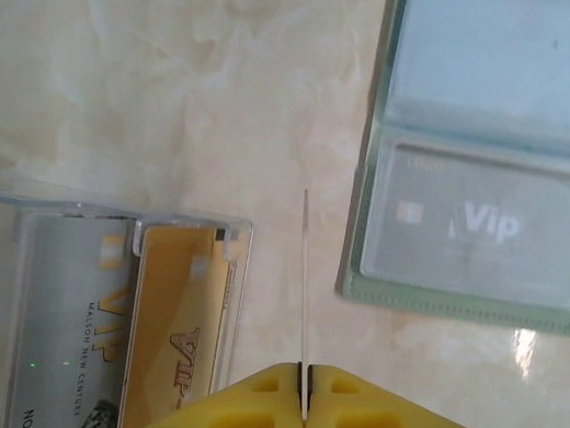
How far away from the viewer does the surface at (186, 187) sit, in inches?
7.5in

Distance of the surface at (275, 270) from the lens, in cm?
18.9cm

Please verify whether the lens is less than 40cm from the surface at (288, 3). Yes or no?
Yes

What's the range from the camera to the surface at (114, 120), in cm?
19.0cm

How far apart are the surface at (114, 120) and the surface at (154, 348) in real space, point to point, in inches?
3.9in

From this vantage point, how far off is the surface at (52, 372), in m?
0.134m

